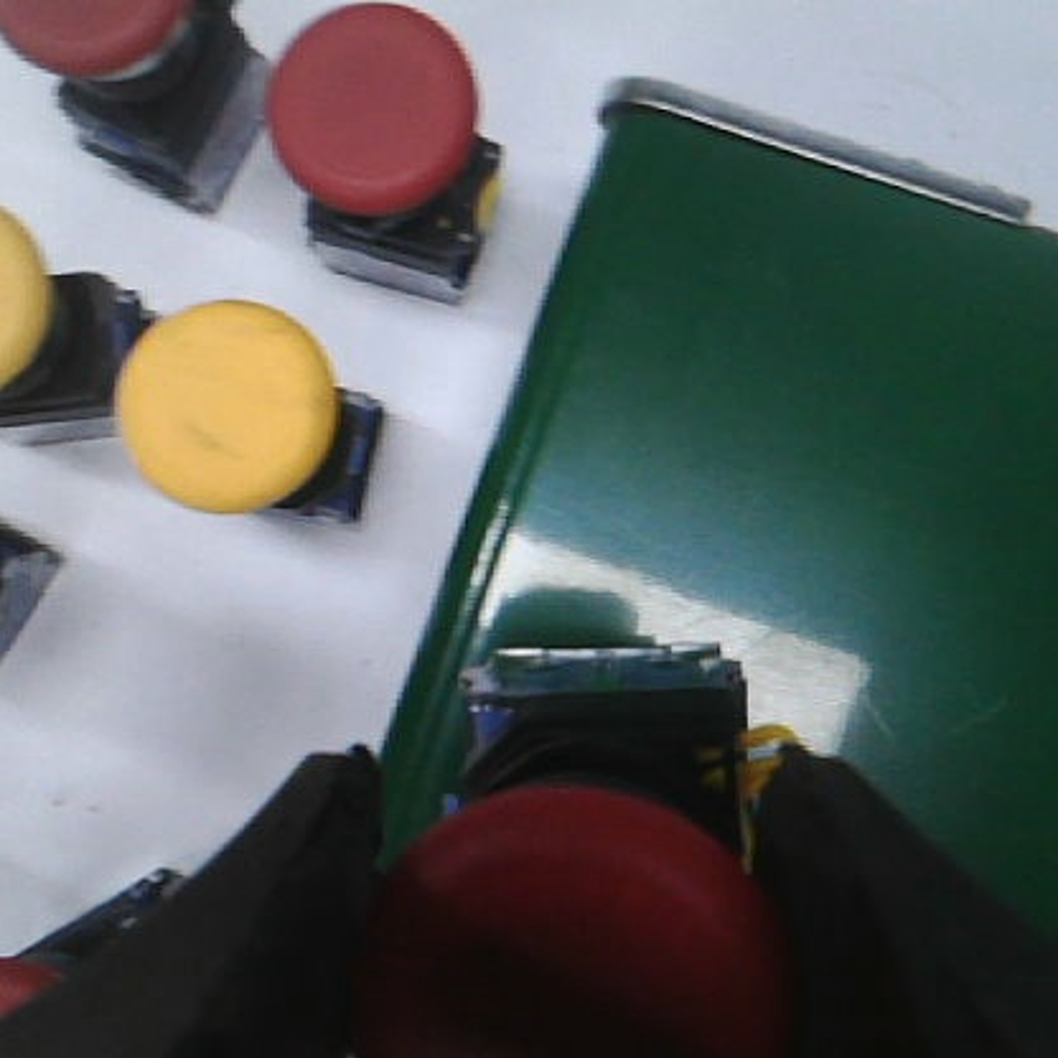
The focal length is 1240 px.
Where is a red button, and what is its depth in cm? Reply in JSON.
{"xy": [375, 95], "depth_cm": 22.2}
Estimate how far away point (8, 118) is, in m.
0.30
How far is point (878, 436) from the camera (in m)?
0.23
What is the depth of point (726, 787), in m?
0.14
